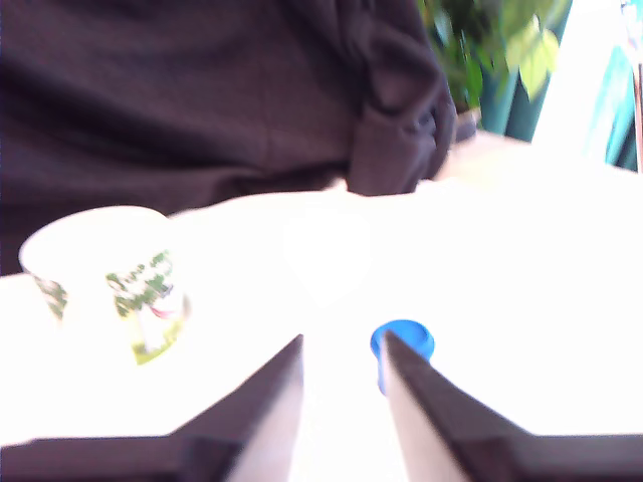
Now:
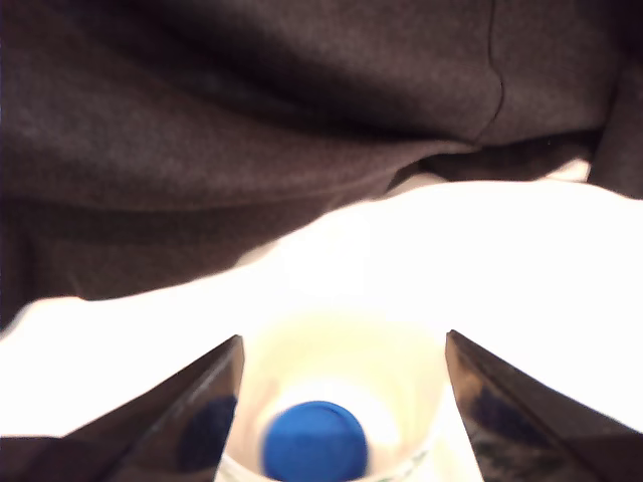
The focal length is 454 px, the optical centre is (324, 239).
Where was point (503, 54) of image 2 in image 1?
[266, 115]
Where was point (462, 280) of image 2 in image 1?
[258, 253]
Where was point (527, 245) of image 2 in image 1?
[304, 231]
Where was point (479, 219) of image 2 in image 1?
[278, 220]
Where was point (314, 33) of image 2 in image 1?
[137, 104]
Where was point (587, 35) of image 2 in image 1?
[321, 104]
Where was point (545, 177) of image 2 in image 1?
[326, 194]
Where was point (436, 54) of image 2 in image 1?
[219, 115]
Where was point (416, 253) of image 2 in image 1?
[232, 241]
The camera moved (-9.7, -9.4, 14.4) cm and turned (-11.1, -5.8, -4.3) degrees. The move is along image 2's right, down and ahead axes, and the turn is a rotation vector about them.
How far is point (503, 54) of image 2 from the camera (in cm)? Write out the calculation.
Same point in image 1: (266, 115)
Lens distortion: small
Without the rotation = (266, 115) rotated by (11.1, 5.8, 4.3) degrees = (323, 13)
Parallax in x = 323 - 503 = -180 px
Pixels from centre = 323 - 324 = -1 px
Depth = (focal length · move right - pixels from centre · move ahead) / parallax = (454 · (-9.7) - (-1) · 14.4) / (-180) = (-4403.8 - (-14.4)) / (-180) = -4389.4 / (-180) = 24.4 cm
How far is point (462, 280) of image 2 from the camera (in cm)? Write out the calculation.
Same point in image 1: (258, 253)
Lens distortion: small
Without the rotation = (258, 253) rotated by (11.1, 5.8, 4.3) degrees = (306, 161)
Parallax in x = 306 - 462 = -156 px
Pixels from centre = 306 - 324 = -18 px
Depth = (focal length · move right - pixels from centre · move ahead) / parallax = (454 · (-9.7) - (-18) · 14.4) / (-156) = (-4403.8 - (-259.2)) / (-156) = -4144.6 / (-156) = 26.6 cm
